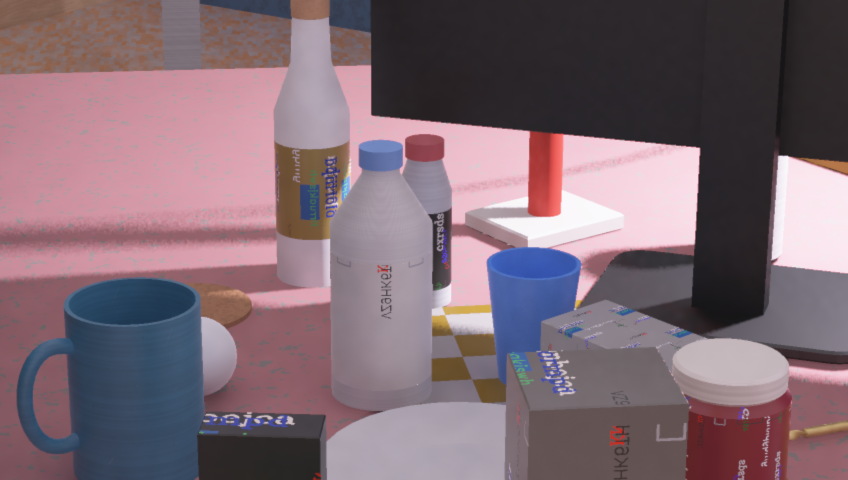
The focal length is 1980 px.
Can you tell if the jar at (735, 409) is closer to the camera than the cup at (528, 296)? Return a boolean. True
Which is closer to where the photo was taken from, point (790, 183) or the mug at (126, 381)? The mug at (126, 381), it seems.
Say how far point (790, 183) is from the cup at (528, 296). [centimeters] That's roughly 56 centimetres.
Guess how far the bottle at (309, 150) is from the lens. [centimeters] I'd say 154 centimetres.
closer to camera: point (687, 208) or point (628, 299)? Point (628, 299).
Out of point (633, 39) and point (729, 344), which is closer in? Closer: point (729, 344)
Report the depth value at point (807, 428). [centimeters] The camera is 131 centimetres from point (807, 428).
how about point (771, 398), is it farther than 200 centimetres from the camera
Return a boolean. False
